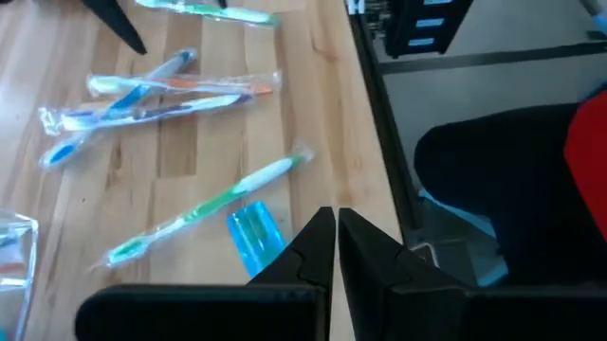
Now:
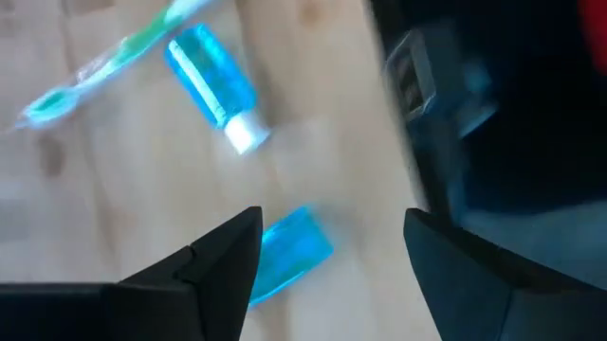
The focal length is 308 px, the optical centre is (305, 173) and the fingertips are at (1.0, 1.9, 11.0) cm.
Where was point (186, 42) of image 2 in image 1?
[246, 216]
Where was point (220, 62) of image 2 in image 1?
[270, 234]
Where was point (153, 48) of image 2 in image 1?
[218, 212]
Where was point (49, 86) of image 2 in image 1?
[131, 234]
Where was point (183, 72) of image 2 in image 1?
[237, 236]
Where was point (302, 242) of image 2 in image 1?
out of view
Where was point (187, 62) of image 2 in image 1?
[242, 231]
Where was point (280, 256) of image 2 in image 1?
out of view
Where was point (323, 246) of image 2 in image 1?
out of view
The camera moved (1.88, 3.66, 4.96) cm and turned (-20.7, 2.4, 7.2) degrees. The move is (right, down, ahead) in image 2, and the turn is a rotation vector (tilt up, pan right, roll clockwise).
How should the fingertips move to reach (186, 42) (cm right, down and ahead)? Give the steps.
In image 1: (246, 216)
Lens distortion: small
Corrected for the turn = (246, 216) rotated by (20.7, -2.4, -7.2) degrees = (231, 112)
Disparity in y = 112 - 42 = 70 px
Pixels from centre = 112 - 173 = -61 px
Depth = (focal length × move down - pixels from centre × move ahead) / disparity = (308 × 3.66 - (-61) × 4.96) / 70 = (1127.28 - (-302.56)) / 70 = 1429.84 / 70 = 20.4 cm
Right of the camera ≈ -8.0 cm
Down from the camera ≈ -8.8 cm
Offset = (right, down, depth) - fingertips = (-8.0, -8.8, 20.4) - (1.0, 1.9, 11.0) = (-9.0, -10.7, 9.4) cm
If I closed now, would that point be between the fingertips? no
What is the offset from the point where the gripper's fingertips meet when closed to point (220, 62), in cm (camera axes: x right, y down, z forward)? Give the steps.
In image 1: (270, 234)
Lens distortion: small
Corrected for the turn = (270, 234) rotated by (20.7, -2.4, -7.2) degrees = (258, 127)
Disparity in y = 127 - 62 = 65 px
Pixels from centre = 127 - 173 = -46 px
Depth = (focal length × move down - pixels from centre × move ahead) / disparity = (308 × 3.66 - (-46) × 4.96) / 65 = (1127.28 - (-228.16)) / 65 = 1355.44 / 65 = 20.9 cm
Right of the camera = (x - centre x) × depth / focal length = (220 - 305) × 20.9 / 308 = -5.8 cm
Down from the camera = (y - centre y) × depth / focal length = (62 - 173) × 20.9 / 308 = -7.5 cm
Offset = (right, down, depth) - fingertips = (-5.8, -7.5, 20.9) - (1.0, 1.9, 11.0) = (-6.8, -9.4, 9.9) cm
If I closed now, would that point be between the fingertips? no
